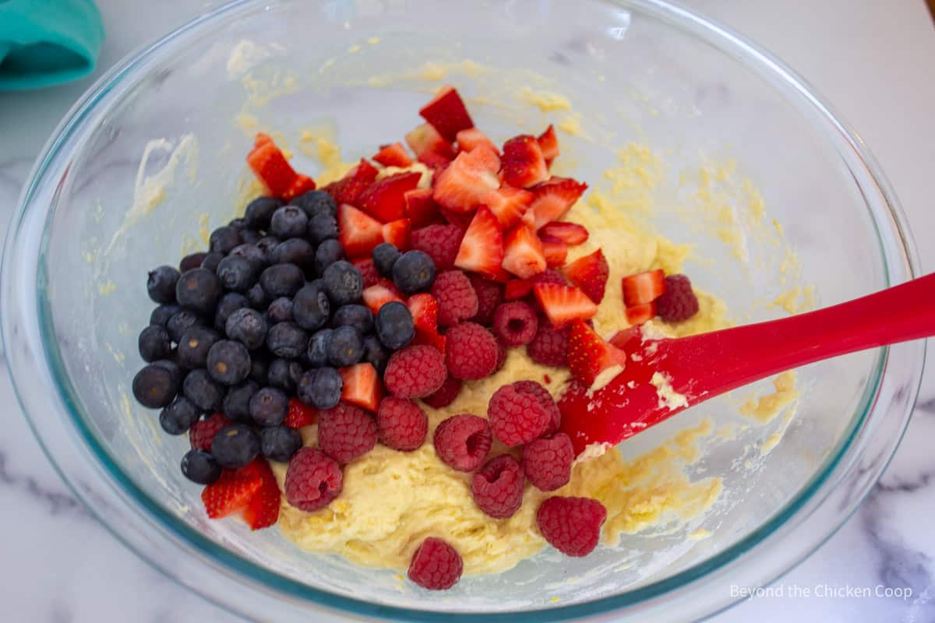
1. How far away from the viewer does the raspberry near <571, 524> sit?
approx. 27.5 centimeters
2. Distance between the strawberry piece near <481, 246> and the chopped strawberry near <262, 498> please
approx. 10.7 centimeters
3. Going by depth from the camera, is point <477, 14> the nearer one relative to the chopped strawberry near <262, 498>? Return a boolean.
false
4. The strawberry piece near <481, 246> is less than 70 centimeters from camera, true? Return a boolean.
true
